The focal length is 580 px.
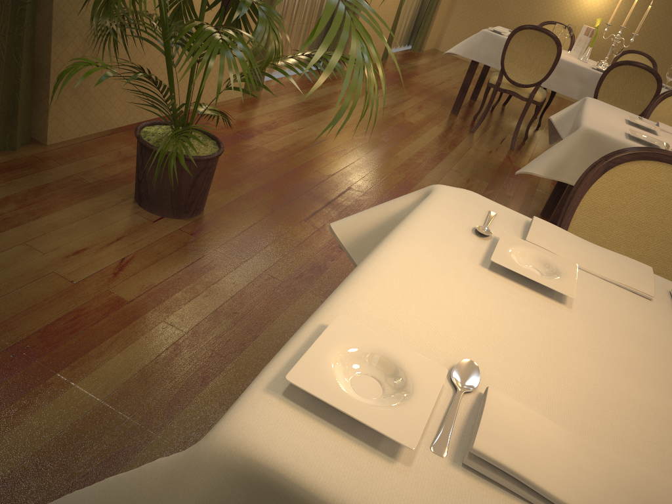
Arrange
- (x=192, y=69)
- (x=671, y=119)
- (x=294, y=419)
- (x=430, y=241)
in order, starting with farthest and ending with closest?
(x=671, y=119) → (x=192, y=69) → (x=430, y=241) → (x=294, y=419)

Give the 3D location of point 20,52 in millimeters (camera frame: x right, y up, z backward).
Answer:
(-1238, 783, -2279)

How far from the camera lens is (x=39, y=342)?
1614 mm

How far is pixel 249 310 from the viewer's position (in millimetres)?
2007

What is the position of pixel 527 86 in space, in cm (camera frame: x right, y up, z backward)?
(154, 133, -469)

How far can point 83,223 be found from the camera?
216 centimetres

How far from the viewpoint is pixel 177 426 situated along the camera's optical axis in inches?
59.4

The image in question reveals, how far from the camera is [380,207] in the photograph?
1390 millimetres

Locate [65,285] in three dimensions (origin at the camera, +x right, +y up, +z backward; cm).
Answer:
(-85, -11, -184)

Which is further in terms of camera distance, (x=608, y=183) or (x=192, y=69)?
(x=192, y=69)

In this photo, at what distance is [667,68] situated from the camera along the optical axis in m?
7.48

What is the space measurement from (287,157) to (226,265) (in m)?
1.24

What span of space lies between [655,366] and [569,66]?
14.8ft

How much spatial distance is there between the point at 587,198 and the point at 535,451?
1.11m

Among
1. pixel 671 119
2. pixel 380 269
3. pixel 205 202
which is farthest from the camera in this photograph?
pixel 671 119

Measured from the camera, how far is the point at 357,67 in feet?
5.41

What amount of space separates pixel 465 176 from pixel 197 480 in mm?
3580

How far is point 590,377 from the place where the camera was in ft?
2.84

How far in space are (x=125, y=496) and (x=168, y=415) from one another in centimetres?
98

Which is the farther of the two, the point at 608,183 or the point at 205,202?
the point at 205,202

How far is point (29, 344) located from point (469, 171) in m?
3.13

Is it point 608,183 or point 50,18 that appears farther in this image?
point 50,18

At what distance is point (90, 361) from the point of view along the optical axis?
1.61 metres
